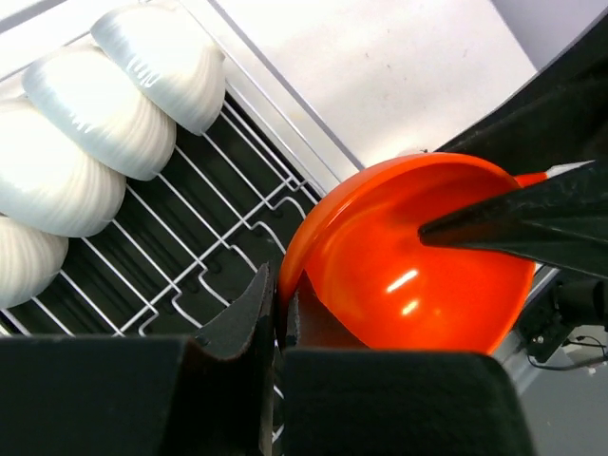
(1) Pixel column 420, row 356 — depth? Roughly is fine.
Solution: Judging by eye, pixel column 420, row 356 is 3 centimetres from the camera.
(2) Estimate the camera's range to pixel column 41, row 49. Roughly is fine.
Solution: The estimated depth of pixel column 41, row 49 from the camera is 40 centimetres.
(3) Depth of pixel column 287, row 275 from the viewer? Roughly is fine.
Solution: Pixel column 287, row 275 is at a depth of 12 centimetres.
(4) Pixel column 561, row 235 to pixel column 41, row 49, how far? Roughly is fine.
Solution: Pixel column 561, row 235 and pixel column 41, row 49 are 50 centimetres apart.
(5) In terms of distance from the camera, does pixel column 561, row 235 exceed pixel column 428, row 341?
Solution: No
